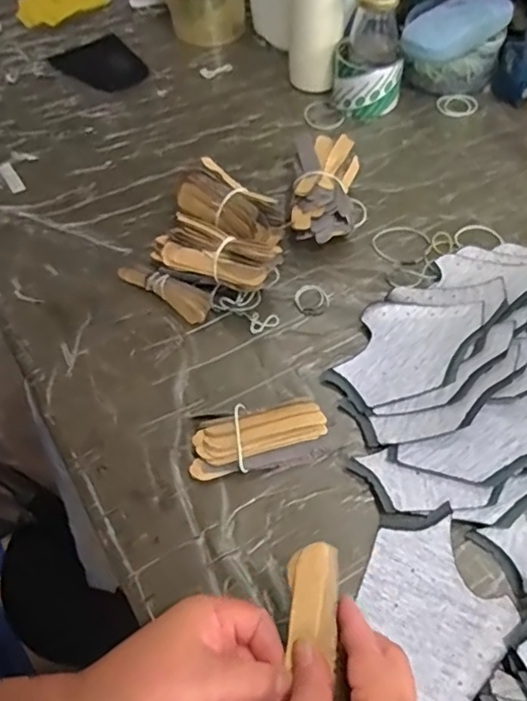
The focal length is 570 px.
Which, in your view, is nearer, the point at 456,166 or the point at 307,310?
the point at 307,310

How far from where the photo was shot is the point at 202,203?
56.3 cm

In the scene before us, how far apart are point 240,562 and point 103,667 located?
12.0 cm

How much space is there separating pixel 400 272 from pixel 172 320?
0.224 meters

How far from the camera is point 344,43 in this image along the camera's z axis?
0.686 meters

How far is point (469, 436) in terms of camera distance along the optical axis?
0.423 metres

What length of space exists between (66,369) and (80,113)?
0.380 metres

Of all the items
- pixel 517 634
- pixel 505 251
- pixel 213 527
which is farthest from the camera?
pixel 505 251

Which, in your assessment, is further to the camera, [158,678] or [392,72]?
[392,72]

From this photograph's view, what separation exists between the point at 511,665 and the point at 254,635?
162mm

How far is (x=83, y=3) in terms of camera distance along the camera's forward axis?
2.881 ft

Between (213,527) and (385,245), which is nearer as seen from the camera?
(213,527)

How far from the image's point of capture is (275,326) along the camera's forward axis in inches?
20.65

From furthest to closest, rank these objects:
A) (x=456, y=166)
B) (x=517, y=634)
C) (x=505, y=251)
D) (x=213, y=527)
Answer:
(x=456, y=166) > (x=505, y=251) > (x=213, y=527) > (x=517, y=634)

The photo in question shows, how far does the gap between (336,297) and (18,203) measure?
35.8 centimetres

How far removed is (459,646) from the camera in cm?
35.4

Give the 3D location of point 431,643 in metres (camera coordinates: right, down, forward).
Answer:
(0.109, 0.190, 0.358)

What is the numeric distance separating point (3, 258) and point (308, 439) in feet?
1.188

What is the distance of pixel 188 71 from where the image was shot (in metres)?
0.775

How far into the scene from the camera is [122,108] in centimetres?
73.9

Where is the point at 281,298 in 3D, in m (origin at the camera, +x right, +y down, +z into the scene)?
(0.018, -0.048, 0.541)

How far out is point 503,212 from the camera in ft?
1.962

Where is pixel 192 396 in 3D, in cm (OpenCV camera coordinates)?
(-5.9, 3.9, 48.3)
